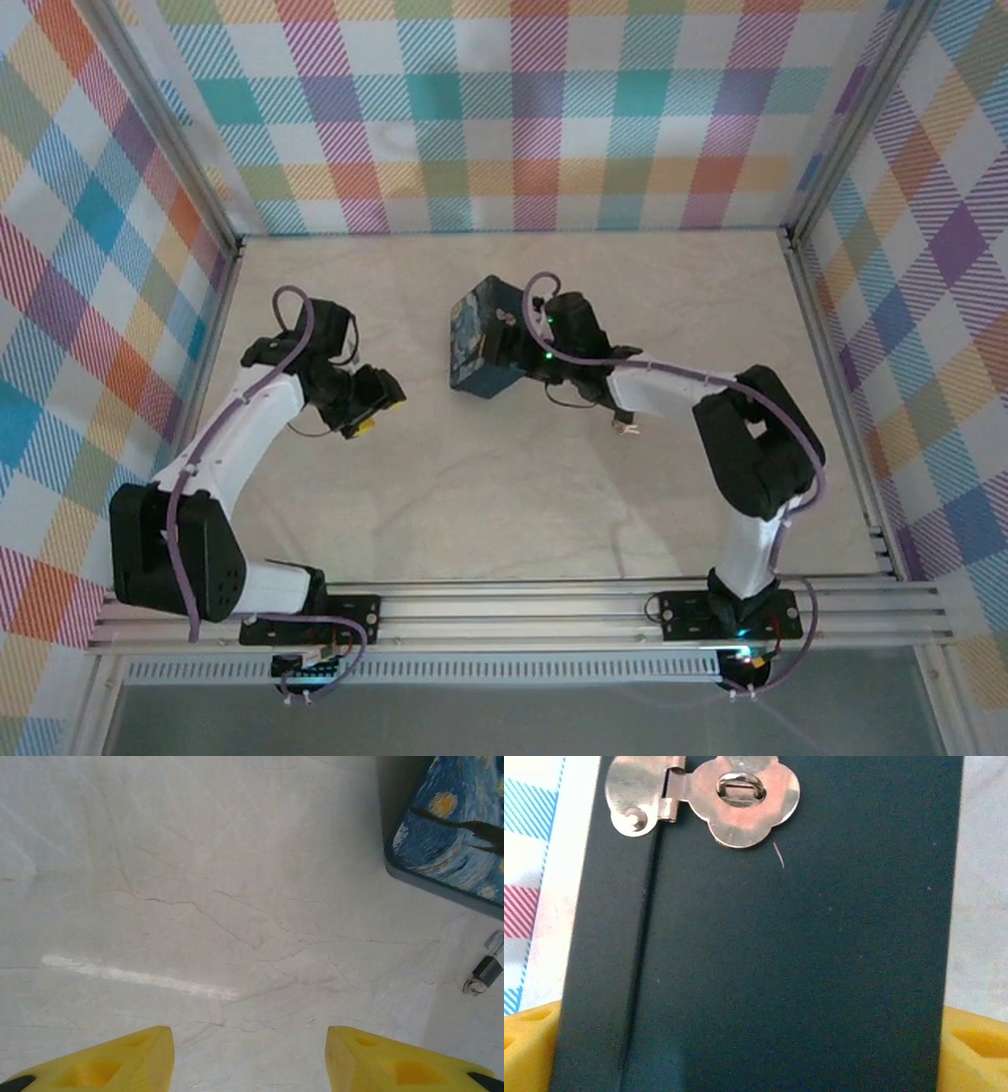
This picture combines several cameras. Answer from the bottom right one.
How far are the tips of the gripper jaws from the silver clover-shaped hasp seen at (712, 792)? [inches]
2.3 in
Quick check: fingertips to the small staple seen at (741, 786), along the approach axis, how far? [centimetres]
1.1 cm
